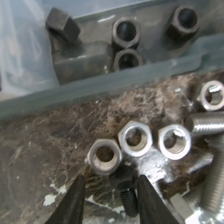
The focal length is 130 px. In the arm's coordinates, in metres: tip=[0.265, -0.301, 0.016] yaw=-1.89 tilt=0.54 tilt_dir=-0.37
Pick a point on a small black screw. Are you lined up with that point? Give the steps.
Small black screw: at (128, 198)
Where the gripper would land: (109, 184)
Error right in the image ~ 0.014 m
Error up in the image ~ -0.007 m
Image right, in the arm's axes = (cos(yaw), sin(yaw)) = (cos(-1.89), sin(-1.89)) = (-0.314, -0.949)
Image up, in the arm's axes = (-sin(yaw), cos(yaw)) = (0.949, -0.314)
Move = error right * image right + error up * image up = 0.014 * (-0.314, -0.949) + (-0.007) * (0.949, -0.314) = (-0.011, -0.011) m
New position = tip + move = (0.265, -0.301) + (-0.011, -0.011) = (0.254, -0.312) m
Length of the move = sqrt((-0.011)**2 + (-0.011)**2) = 0.016 m
Lined up (within 0.02 m)? 0.016 < 0.02, so yes
